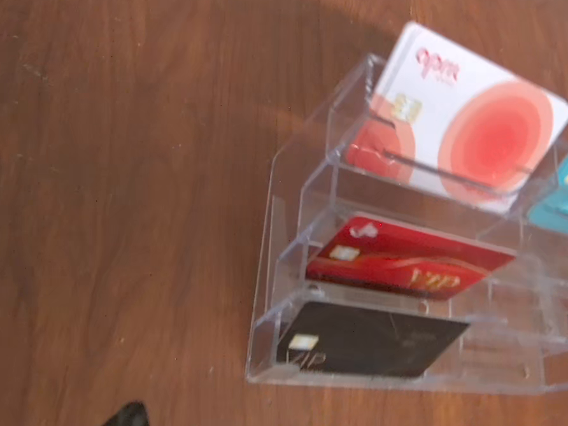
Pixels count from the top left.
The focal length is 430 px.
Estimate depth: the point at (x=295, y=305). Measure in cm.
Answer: I'd estimate 17.3cm.
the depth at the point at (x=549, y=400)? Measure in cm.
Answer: The depth is 26.3cm.
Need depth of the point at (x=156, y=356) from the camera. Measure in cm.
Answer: About 19.4cm.
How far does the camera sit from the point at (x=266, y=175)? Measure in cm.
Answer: 23.1cm, roughly.
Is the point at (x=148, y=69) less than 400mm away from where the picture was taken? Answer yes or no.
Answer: Yes.
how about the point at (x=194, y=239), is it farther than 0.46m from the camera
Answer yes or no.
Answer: No.
